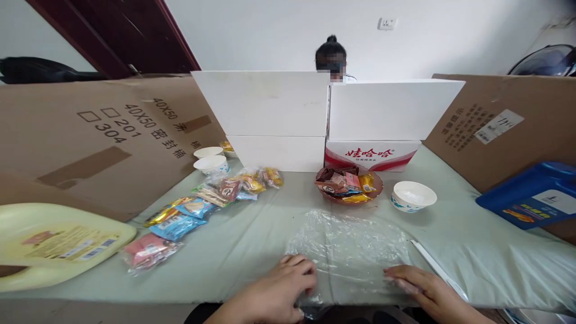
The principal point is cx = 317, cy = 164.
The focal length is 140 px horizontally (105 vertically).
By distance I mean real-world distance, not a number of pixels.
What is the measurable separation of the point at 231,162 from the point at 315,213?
1.803 ft

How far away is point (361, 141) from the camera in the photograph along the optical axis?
512 mm

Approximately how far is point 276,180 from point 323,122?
1.037 feet

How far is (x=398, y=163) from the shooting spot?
580mm

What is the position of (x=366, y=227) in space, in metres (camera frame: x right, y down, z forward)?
(0.140, 0.239, 0.403)

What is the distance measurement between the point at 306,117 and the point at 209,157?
1.585ft

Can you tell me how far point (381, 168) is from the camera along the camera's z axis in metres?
0.610

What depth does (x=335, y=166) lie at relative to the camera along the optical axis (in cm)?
56.1

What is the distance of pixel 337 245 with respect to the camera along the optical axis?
36.5 cm

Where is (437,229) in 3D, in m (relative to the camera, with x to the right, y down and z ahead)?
(0.339, 0.243, 0.397)

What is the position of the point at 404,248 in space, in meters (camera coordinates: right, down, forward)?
(0.220, 0.282, 0.358)

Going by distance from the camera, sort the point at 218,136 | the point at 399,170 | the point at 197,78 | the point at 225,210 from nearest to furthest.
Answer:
the point at 197,78 → the point at 225,210 → the point at 399,170 → the point at 218,136

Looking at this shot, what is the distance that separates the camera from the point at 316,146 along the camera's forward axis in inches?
20.00

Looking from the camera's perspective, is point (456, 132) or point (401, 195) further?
point (456, 132)

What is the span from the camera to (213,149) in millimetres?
659

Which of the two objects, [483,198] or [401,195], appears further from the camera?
[483,198]

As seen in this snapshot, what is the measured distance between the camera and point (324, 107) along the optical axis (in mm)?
399

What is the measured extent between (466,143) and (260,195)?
86.3 cm

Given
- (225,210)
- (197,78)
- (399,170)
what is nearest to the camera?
(197,78)

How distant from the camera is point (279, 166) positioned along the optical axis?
565mm

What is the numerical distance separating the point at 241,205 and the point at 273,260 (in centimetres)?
23.2

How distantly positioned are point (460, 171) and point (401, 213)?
1.334 ft

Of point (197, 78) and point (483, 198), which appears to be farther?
point (483, 198)
